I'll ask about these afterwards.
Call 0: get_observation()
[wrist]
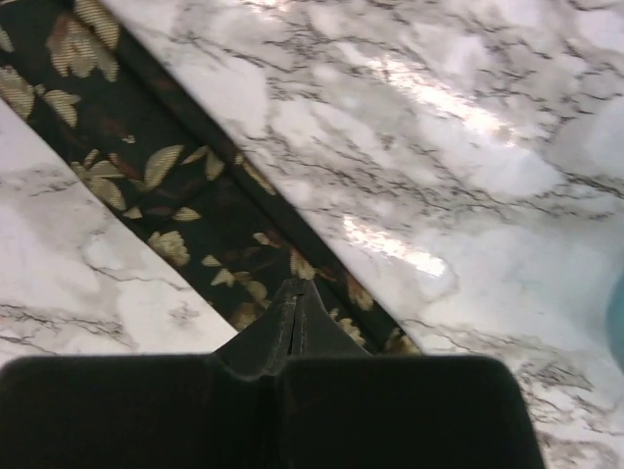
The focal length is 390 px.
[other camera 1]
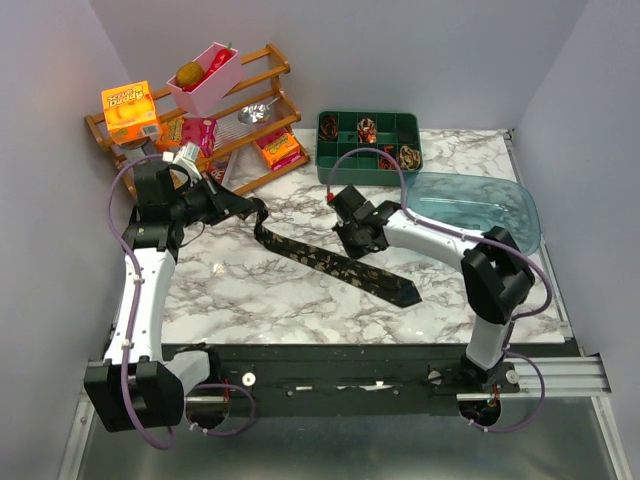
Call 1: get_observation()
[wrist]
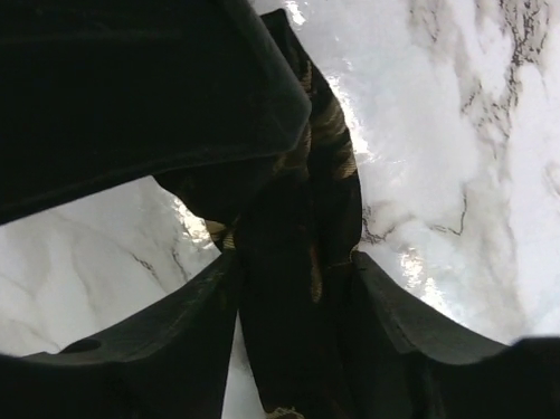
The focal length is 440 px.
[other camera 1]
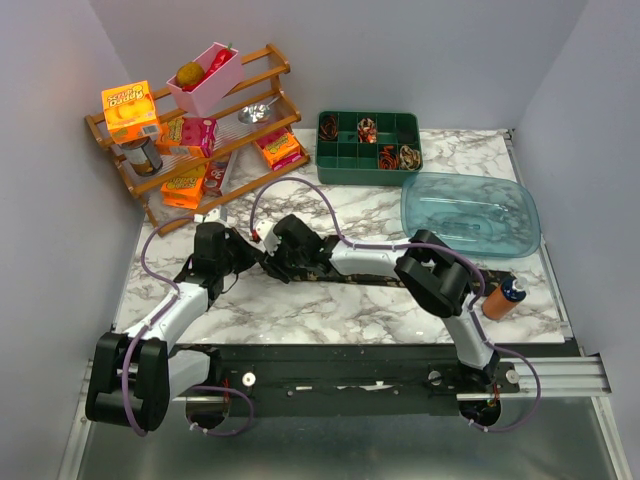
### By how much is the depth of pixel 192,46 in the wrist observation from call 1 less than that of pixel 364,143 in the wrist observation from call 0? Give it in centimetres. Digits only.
11.5

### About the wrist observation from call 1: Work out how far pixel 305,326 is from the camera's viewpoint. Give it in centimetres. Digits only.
14.4

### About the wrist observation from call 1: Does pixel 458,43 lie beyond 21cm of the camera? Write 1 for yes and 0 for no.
0

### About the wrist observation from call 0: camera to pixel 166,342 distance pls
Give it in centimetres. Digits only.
22.1

